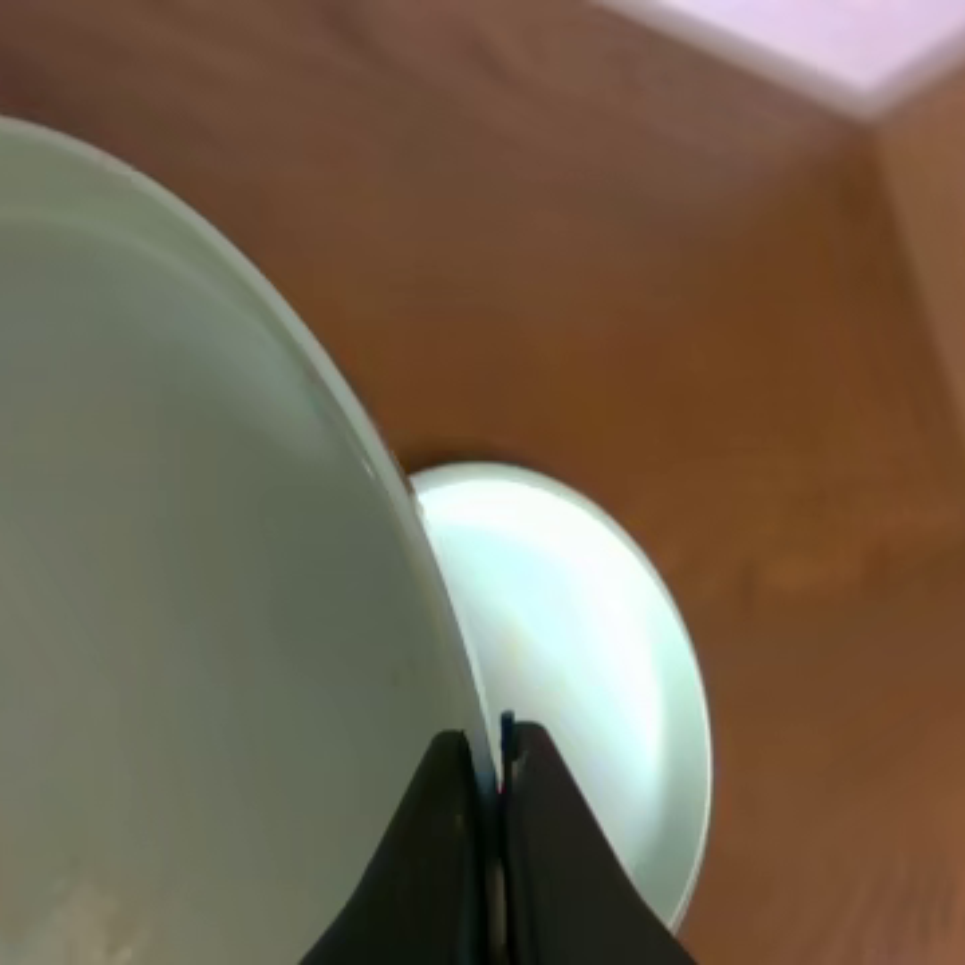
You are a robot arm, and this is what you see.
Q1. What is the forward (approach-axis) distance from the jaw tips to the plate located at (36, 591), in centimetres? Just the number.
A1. 3.6

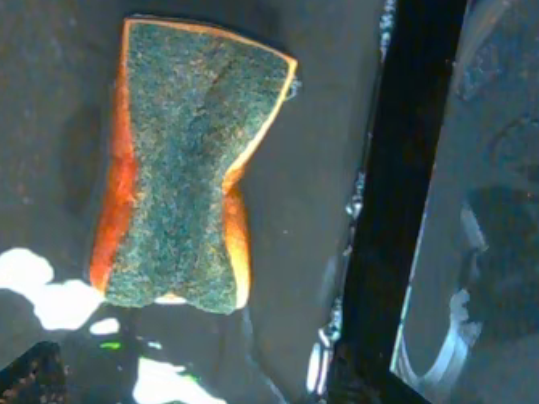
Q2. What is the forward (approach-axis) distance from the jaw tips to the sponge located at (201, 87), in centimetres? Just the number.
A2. 8.3

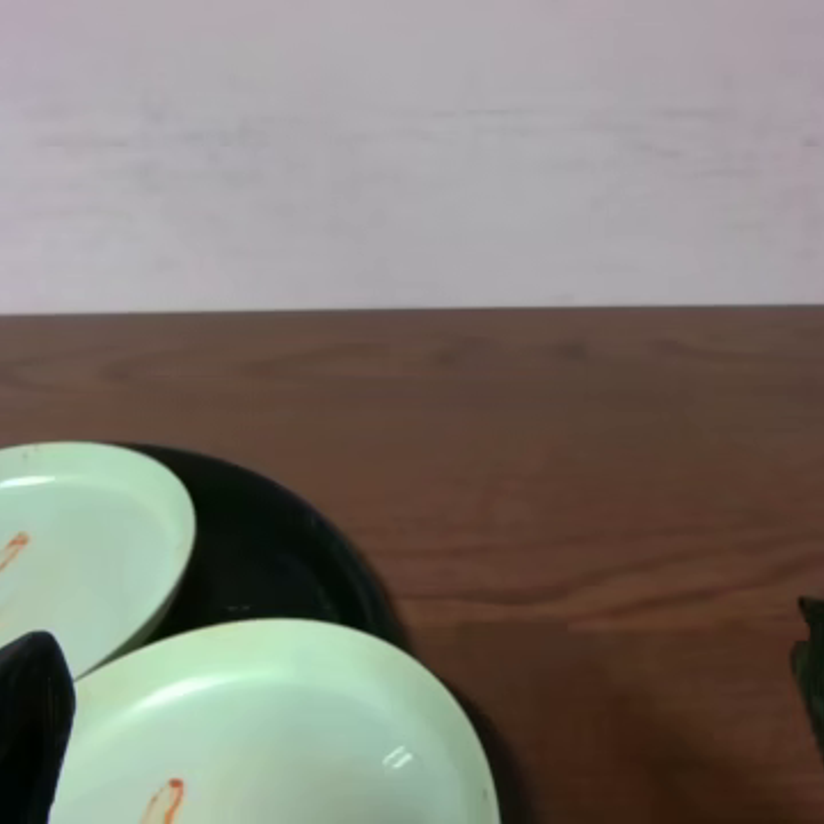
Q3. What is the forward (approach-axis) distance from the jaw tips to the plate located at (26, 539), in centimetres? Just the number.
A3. 23.2

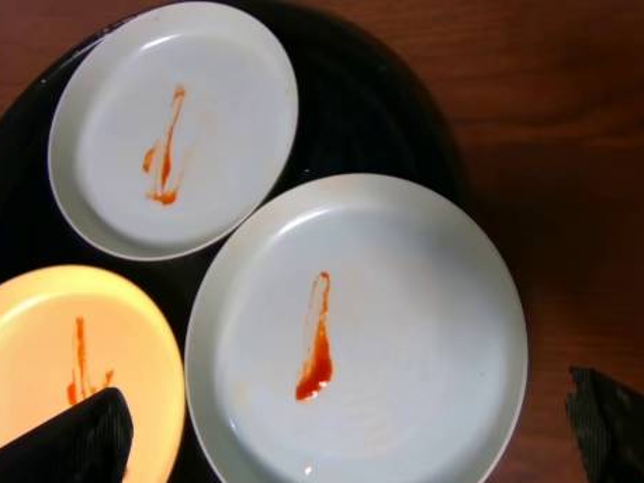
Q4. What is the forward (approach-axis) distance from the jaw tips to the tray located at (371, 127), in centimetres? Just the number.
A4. 22.5

